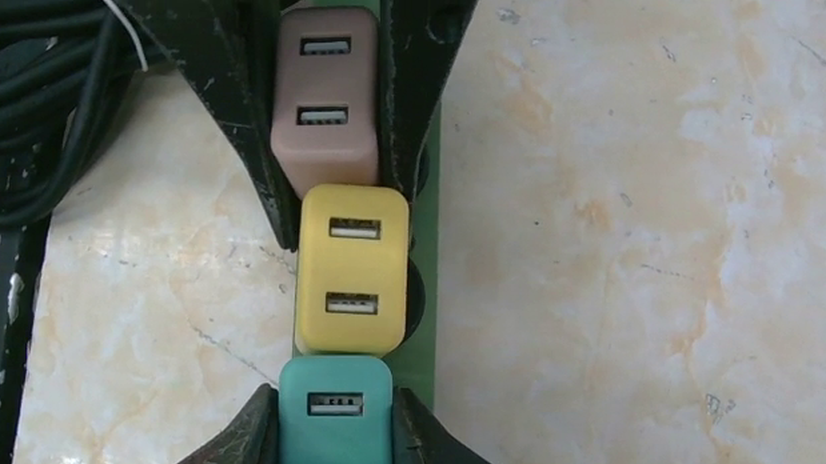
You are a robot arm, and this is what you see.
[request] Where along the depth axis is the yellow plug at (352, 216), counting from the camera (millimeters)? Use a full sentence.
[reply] The z-distance from the camera to the yellow plug at (352, 216) is 136mm.
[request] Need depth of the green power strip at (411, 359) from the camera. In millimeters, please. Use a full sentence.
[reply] The z-distance from the camera to the green power strip at (411, 359) is 174mm.
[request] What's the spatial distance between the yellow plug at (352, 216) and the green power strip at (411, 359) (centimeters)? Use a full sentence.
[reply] The real-world distance between the yellow plug at (352, 216) and the green power strip at (411, 359) is approximately 5.5cm.
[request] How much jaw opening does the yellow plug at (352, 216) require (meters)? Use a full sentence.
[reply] The true width of the yellow plug at (352, 216) is 0.025m.
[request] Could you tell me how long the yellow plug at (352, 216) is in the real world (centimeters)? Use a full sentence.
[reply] The longest measurement of the yellow plug at (352, 216) is around 4.0cm.
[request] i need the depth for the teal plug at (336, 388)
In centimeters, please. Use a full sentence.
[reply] In camera coordinates, the teal plug at (336, 388) has a depth of 12.7cm.
